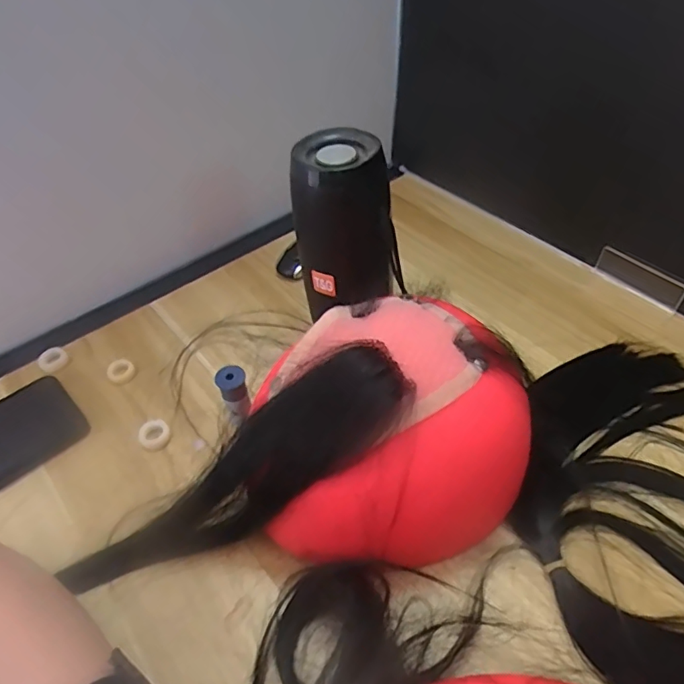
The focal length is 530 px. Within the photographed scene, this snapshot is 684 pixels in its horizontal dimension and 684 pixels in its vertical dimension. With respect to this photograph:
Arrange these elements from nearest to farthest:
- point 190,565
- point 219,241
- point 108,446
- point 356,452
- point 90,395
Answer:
point 356,452
point 190,565
point 108,446
point 90,395
point 219,241

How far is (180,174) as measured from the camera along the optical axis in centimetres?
44.7

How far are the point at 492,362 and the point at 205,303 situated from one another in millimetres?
306

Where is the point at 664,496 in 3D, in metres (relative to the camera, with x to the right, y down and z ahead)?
(0.223, 0.107, 0.366)

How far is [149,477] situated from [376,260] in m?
0.23

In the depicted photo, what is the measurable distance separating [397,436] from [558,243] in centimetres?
40.7

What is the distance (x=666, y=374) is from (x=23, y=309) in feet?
1.73

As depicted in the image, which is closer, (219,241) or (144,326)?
(144,326)

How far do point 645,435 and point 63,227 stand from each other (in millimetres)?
451

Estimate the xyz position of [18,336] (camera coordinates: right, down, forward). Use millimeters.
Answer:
(-285, -5, 466)

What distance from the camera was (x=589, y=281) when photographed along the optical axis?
0.52 metres

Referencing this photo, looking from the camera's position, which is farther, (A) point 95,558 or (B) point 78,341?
(B) point 78,341

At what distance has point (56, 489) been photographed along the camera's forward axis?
0.38 meters

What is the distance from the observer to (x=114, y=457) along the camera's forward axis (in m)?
0.40

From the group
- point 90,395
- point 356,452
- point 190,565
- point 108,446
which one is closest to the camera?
point 356,452

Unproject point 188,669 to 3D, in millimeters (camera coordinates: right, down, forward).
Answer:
(-88, 188, 304)

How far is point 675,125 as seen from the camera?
548 mm

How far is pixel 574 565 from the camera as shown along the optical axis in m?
0.32

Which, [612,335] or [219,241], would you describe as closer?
[612,335]

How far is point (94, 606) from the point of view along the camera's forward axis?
330 millimetres

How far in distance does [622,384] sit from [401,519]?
249 mm

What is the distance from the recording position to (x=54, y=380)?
454 millimetres

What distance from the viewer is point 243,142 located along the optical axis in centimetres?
48.9
